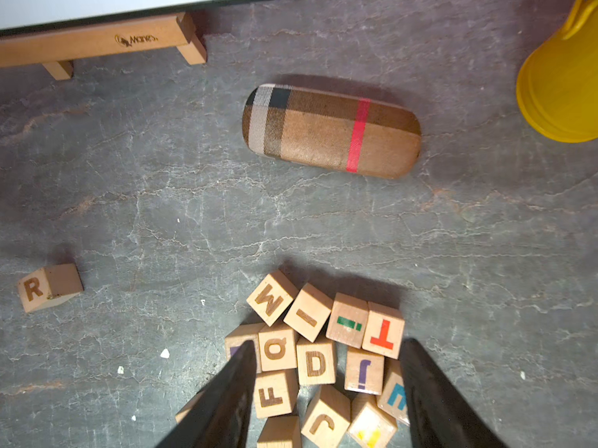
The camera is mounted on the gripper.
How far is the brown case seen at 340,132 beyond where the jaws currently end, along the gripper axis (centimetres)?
16.4 cm.
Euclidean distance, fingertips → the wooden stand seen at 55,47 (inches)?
13.4 in.
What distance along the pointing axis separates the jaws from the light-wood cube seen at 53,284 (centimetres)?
12.9 cm.
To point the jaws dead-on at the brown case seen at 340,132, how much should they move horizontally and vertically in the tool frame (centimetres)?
Right: 1.0 cm and up: 4.2 cm.
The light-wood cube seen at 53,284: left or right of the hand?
Left.
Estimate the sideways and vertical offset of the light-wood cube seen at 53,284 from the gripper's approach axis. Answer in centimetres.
Left: 26.1 cm and down: 8.3 cm.
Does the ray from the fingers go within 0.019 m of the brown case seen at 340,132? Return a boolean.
False
